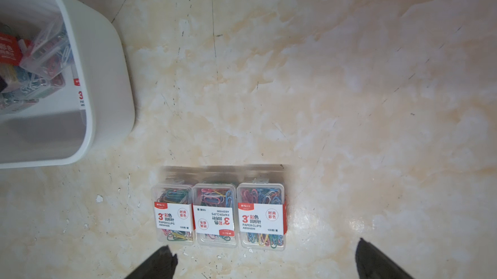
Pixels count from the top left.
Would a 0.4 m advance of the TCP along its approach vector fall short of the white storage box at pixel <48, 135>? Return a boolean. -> false
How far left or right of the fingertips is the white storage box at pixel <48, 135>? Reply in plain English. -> To be in line with the white storage box at pixel <48, 135>, the fingertips should slide 310 mm left.
